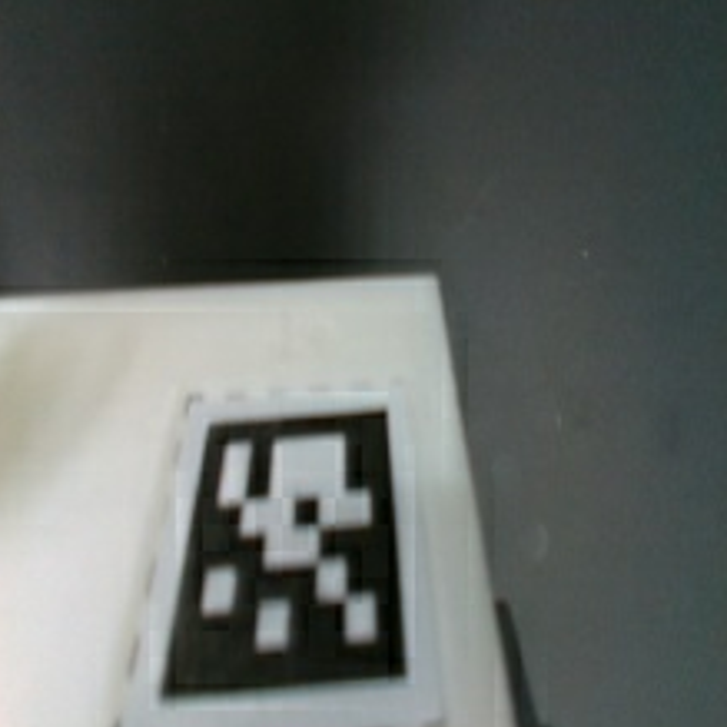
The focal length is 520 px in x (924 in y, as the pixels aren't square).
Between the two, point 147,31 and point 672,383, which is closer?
point 147,31

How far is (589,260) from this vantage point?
129 millimetres

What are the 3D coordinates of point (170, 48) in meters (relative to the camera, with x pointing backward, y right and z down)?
(-0.114, -0.042, -0.038)

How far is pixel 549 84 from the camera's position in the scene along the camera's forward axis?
11.7cm

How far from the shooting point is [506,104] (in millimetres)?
118

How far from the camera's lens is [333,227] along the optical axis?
0.414 feet

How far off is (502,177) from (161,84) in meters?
0.078

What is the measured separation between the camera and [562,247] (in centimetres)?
12.8

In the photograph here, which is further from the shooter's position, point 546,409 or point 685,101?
point 546,409

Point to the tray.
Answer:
(307,542)

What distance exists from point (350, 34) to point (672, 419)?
0.105 metres

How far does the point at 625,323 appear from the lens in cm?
13.5

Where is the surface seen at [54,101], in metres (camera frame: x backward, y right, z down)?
(-0.117, -0.068, -0.033)

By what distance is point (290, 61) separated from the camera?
115 millimetres

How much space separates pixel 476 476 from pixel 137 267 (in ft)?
0.311

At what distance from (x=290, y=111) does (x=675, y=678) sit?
0.161m

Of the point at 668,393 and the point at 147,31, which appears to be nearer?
the point at 147,31

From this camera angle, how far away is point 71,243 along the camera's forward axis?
12.7 centimetres
